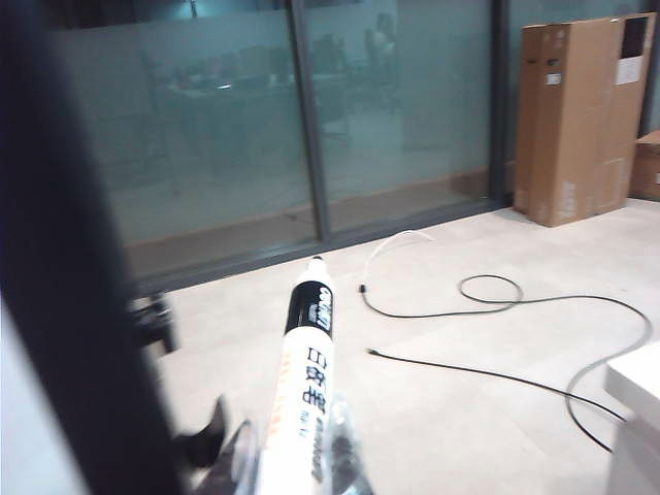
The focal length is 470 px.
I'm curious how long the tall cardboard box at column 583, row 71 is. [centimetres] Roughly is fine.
I'd say 95 cm.
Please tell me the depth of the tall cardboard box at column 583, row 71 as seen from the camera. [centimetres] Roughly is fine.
It's roughly 215 cm from the lens.
